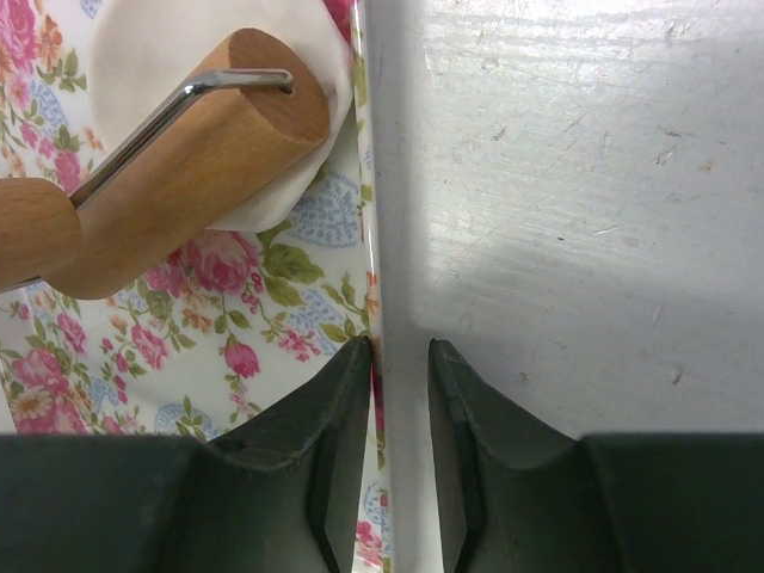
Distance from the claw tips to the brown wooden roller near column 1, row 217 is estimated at 10 centimetres.
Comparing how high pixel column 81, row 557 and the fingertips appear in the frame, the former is lower.
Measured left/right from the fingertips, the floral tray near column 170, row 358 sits 9 centimetres to the left.
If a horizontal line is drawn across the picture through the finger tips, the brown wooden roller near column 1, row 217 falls above it.
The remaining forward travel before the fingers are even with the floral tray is 3 centimetres.
